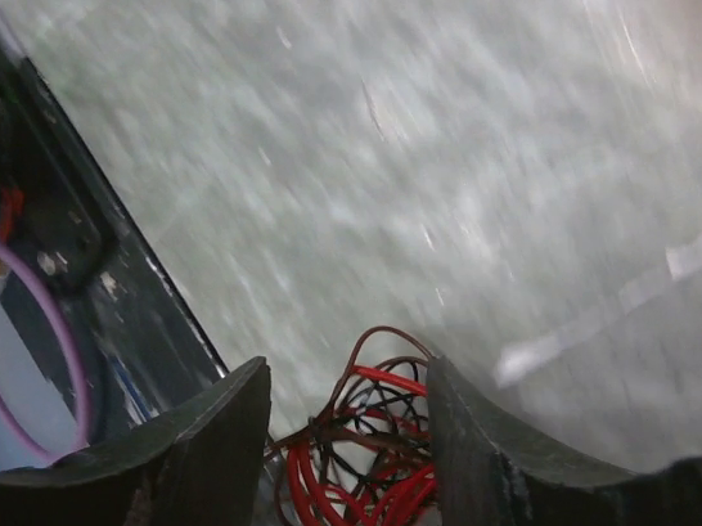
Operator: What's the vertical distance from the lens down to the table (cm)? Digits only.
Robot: 16.8
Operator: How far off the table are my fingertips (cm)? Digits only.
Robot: 4.3
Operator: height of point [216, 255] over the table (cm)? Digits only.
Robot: 0.0
